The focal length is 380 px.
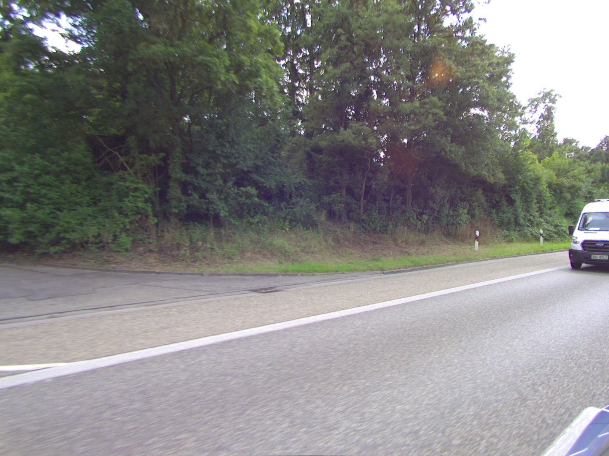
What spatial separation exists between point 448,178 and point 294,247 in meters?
14.0

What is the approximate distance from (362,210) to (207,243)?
9473 millimetres

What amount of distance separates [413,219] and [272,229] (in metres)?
7.99

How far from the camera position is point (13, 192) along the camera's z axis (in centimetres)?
931

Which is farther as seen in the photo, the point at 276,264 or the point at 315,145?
the point at 315,145

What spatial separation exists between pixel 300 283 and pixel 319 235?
200 inches

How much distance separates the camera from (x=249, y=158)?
43.1 feet

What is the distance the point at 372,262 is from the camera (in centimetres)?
1281

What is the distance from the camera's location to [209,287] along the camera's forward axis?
8554mm

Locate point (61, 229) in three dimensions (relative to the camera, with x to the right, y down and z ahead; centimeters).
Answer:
(-597, 3, 941)

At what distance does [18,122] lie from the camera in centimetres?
1096

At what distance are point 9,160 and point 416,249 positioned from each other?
14.3m

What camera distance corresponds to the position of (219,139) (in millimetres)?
11730

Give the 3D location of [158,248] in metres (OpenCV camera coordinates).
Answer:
(-4.09, 0.55, 10.72)

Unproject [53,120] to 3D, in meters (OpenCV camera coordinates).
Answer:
(-7.56, -3.12, 11.49)

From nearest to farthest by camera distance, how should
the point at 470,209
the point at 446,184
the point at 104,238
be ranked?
the point at 104,238, the point at 446,184, the point at 470,209

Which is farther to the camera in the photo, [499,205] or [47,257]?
[499,205]

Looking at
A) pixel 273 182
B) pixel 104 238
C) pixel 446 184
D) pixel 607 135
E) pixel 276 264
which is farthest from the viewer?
pixel 607 135

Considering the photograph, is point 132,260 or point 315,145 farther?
point 315,145

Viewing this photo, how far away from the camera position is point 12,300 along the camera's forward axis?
686 centimetres

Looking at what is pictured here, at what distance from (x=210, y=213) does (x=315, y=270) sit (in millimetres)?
3845

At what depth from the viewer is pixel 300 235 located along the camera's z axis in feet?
46.5

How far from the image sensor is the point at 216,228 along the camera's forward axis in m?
12.5
